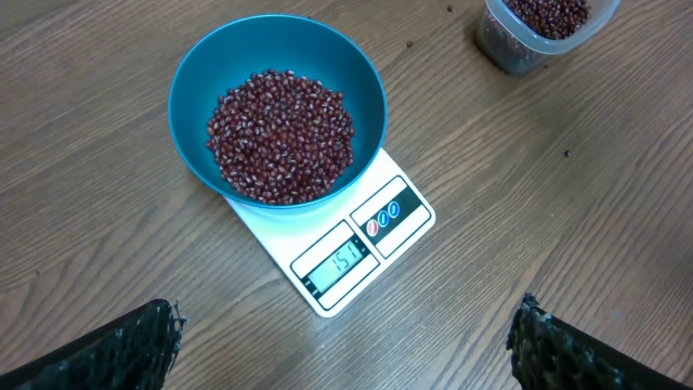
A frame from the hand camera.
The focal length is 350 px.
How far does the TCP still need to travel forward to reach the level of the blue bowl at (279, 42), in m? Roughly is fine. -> 0.27 meters along the approach axis.
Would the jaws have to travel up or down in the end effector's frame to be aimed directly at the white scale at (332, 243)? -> Shift down.
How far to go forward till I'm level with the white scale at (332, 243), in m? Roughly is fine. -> 0.20 meters or so.
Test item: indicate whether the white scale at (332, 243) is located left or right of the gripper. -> Left for the white scale at (332, 243).
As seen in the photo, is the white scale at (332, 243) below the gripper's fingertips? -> No.
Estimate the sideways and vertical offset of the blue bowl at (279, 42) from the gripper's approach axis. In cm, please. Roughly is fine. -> Move the gripper 6 centimeters left and 6 centimeters up.
